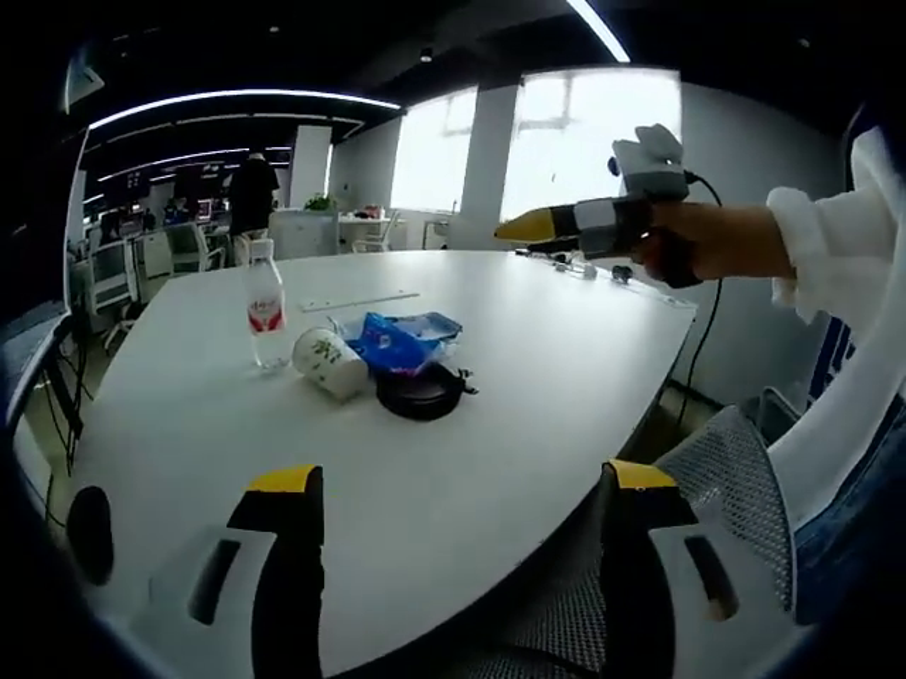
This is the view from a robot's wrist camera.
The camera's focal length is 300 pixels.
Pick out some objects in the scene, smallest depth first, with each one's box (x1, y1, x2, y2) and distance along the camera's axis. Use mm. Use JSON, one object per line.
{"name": "clear plastic bottle", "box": [245, 239, 290, 371], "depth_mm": 318}
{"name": "white paper cup", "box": [292, 328, 368, 402], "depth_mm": 318}
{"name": "blue plastic packet", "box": [341, 313, 461, 375], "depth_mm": 407}
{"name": "gray mesh chair", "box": [351, 211, 399, 253], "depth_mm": 3015}
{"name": "green potted plant", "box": [304, 194, 336, 211], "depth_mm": 3282}

